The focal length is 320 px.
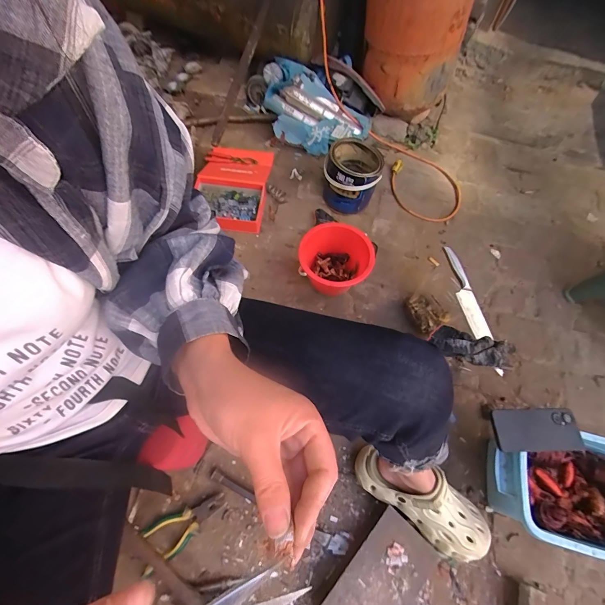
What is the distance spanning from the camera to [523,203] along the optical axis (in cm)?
102.5

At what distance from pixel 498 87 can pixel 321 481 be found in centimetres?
167.3

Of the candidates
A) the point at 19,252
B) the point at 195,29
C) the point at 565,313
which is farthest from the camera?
the point at 195,29

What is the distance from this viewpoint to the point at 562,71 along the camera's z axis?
1096 mm

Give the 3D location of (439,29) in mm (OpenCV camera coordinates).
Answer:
(383, -765, 896)

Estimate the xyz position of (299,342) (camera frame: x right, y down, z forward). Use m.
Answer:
(-0.003, 0.044, 0.355)

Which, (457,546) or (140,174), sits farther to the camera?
(457,546)

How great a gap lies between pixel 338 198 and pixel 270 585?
0.934m

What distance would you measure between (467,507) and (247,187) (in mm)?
979

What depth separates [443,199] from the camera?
1039mm

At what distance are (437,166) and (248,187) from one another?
0.657 meters

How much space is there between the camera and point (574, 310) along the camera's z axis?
0.855 meters

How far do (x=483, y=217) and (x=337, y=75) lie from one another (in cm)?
64.5

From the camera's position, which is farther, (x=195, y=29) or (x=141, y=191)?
(x=195, y=29)

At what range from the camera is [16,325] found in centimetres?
19.7

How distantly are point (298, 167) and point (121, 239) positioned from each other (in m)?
0.941

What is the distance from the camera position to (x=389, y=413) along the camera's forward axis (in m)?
0.310

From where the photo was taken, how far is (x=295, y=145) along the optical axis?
110.8cm

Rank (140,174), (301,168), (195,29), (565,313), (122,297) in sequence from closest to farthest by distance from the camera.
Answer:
(140,174) < (122,297) < (565,313) < (301,168) < (195,29)

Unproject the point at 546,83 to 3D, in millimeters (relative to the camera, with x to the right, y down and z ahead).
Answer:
(891, -800, 1169)

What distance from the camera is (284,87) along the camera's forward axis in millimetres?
1046

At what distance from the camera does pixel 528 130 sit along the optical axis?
112.7 cm

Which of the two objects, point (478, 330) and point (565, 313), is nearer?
point (478, 330)
